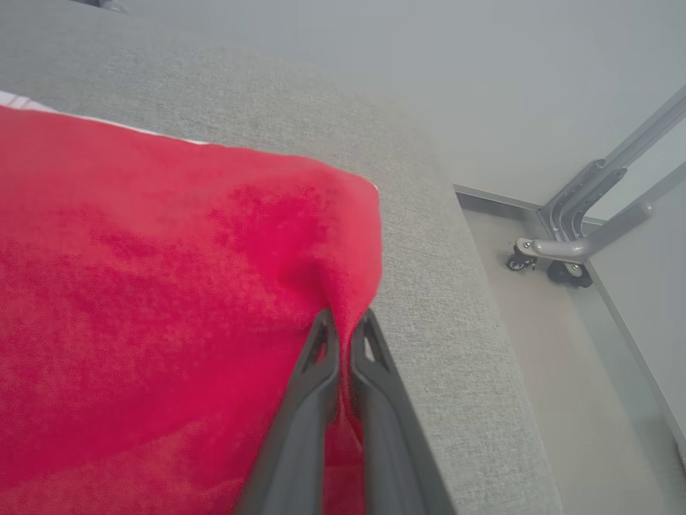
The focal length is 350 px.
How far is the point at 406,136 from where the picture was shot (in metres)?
0.304

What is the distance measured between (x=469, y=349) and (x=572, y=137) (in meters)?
0.723

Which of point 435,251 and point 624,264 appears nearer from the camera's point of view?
point 435,251

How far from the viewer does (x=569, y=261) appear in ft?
2.624

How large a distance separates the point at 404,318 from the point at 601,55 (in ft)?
2.235

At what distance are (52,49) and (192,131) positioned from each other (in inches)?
4.05

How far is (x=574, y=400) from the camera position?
25.95 inches

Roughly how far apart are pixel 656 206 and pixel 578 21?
1.181 ft

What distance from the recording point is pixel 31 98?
0.594ft

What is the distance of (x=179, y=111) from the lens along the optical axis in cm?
21.5

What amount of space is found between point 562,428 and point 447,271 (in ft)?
1.978

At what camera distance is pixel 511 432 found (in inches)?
6.34

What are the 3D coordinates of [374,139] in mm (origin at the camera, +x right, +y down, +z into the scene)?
(24, -90, 279)

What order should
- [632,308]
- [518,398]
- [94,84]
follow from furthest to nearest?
[632,308] → [94,84] → [518,398]

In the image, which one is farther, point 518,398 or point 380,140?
point 380,140

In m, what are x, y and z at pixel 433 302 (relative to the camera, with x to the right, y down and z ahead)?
(0.050, 0.025, 0.196)

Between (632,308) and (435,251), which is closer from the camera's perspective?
(435,251)

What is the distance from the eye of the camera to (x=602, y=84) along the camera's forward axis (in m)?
0.635

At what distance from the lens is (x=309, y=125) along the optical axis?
25.7 centimetres

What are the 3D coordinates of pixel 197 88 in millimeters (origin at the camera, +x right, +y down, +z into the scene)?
(-95, -110, 237)

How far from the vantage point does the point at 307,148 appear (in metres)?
0.238

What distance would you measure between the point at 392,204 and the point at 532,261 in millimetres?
701

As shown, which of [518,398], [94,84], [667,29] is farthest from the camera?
[667,29]
